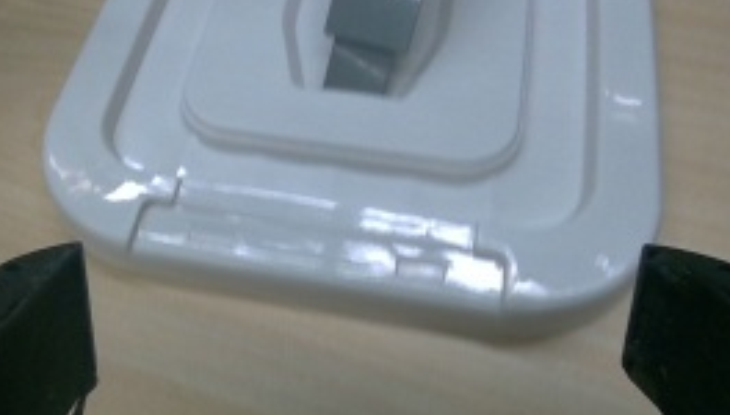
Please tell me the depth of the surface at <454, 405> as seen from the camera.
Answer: 14.3 cm
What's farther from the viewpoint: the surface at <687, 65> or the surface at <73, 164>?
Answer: the surface at <687, 65>
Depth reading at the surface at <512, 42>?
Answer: 19.1 cm
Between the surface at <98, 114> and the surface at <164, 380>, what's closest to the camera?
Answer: the surface at <164, 380>
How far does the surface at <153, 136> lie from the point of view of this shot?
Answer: 17.1 cm
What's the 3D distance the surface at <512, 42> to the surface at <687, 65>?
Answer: 5.7 cm
